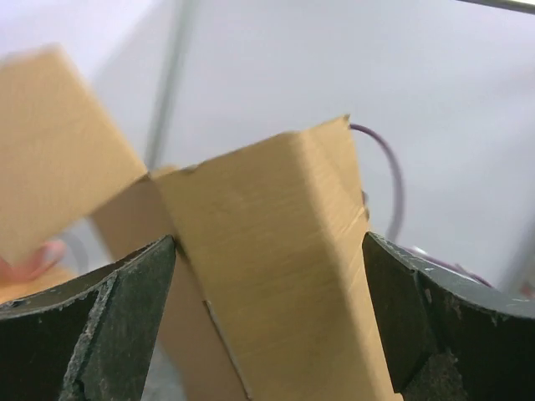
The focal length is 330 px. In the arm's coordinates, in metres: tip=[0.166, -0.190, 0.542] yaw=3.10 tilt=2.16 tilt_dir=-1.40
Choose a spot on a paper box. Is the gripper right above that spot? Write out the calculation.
Paper box: pixel (268, 215)
Where the gripper would land: (255, 282)
Error right in the image ≈ -0.004 m
Error up in the image ≈ 0.000 m
Image right, in the arm's axes = (cos(yaw), sin(yaw)) = (cos(3.10), sin(3.10)) = (-0.999, 0.042)
Image up, in the arm's axes = (-sin(yaw), cos(yaw)) = (-0.042, -0.999)
Move = error right × image right + error up × image up = -0.004 × (-0.999, 0.042) + 0.000 × (-0.042, -0.999) = (0.004, 0.000) m
Target = tip + move = (0.166, -0.190) + (0.004, 0.000) = (0.170, -0.190) m
Length of the move = √(0.004² + 0.000²) = 0.004 m
Lined up (within 0.02 m)? 0.004 < 0.02, so yes
